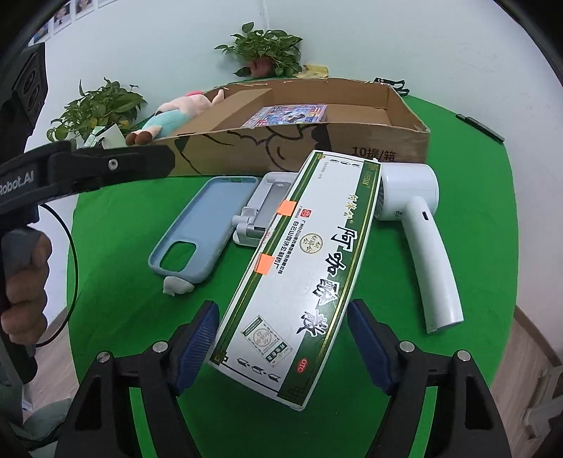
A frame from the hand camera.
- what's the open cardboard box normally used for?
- storing or shipping things
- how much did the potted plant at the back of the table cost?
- i can't tell the plant's price from the photo.
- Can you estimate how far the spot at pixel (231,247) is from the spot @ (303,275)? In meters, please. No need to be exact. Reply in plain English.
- Close to 0.11 metres.
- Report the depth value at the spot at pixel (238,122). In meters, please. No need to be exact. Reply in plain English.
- About 0.32 metres.
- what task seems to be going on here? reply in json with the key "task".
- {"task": "picking up or moving a white and green package with a gripper"}
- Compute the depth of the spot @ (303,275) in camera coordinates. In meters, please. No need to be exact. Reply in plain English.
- The camera is 0.11 metres from the spot @ (303,275).
